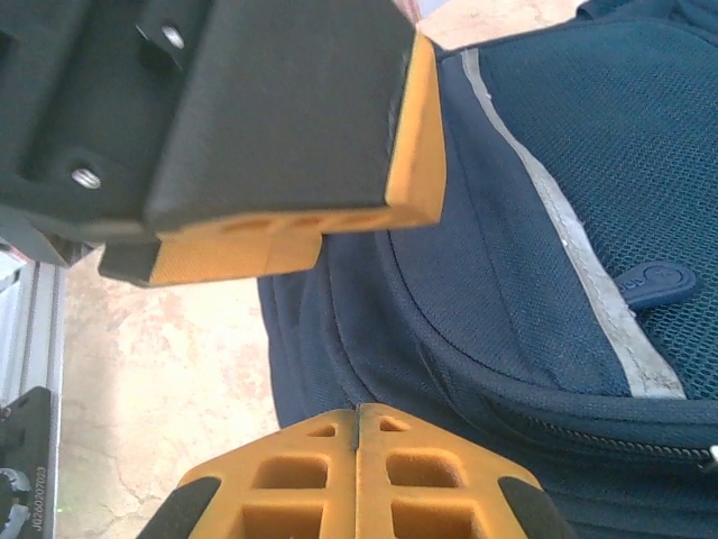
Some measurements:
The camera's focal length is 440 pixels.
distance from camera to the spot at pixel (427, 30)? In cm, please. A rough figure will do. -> Depth: 45cm.
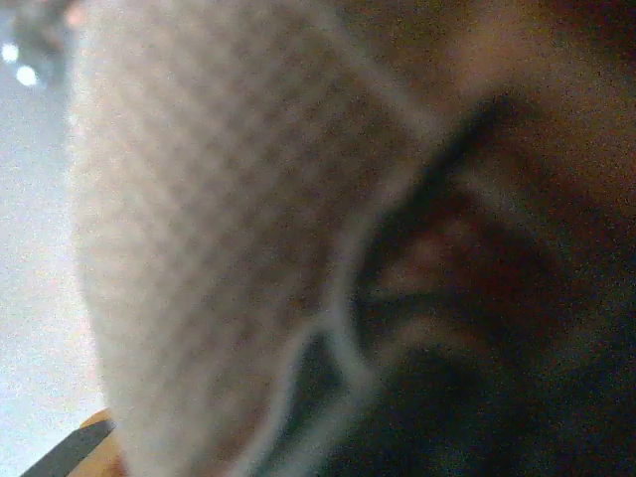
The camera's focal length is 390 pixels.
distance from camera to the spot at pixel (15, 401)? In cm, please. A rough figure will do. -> Depth: 58cm.
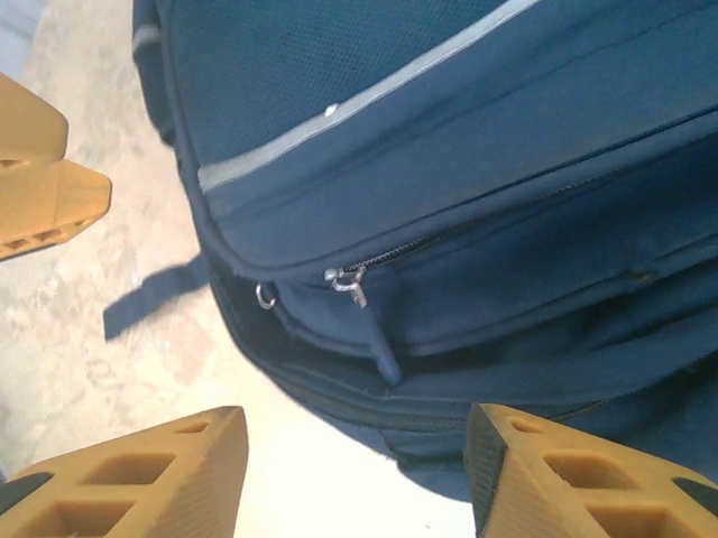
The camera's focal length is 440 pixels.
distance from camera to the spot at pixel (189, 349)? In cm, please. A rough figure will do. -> Depth: 28cm.
